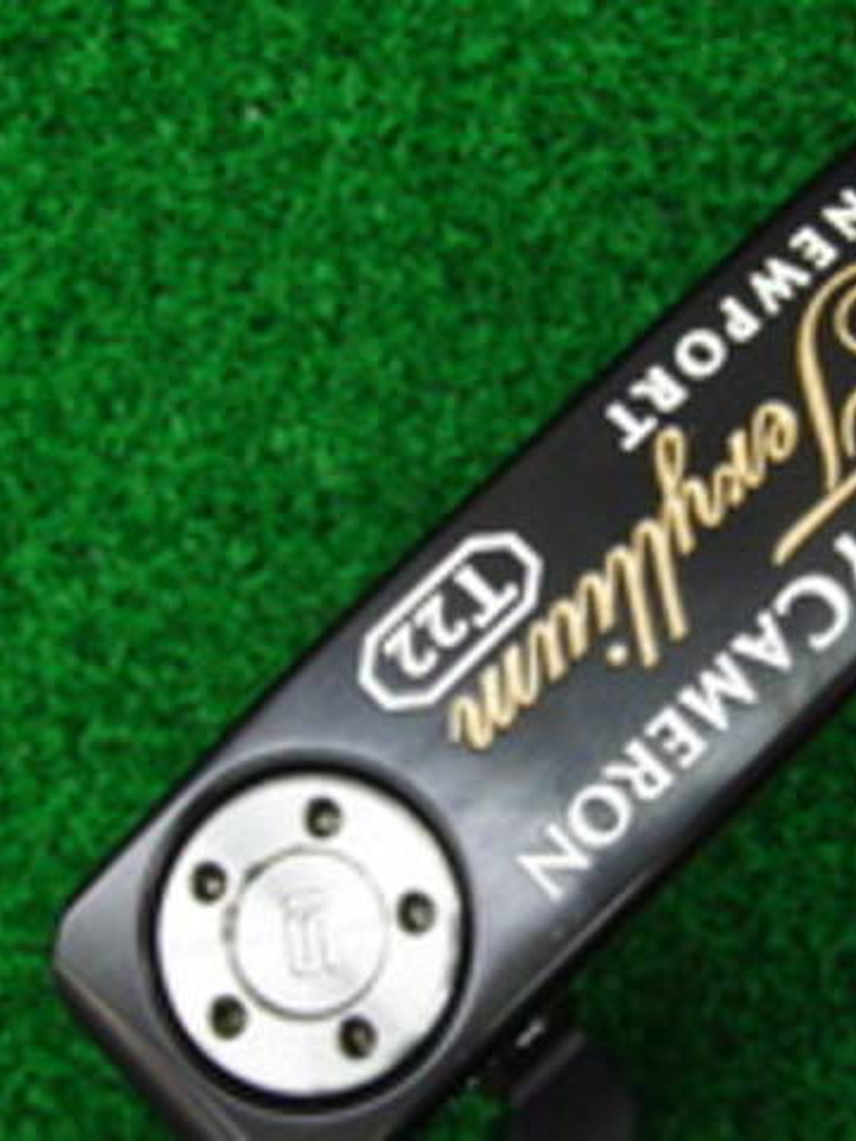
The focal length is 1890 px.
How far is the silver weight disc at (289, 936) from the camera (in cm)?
12.9
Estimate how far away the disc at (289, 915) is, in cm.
12.9
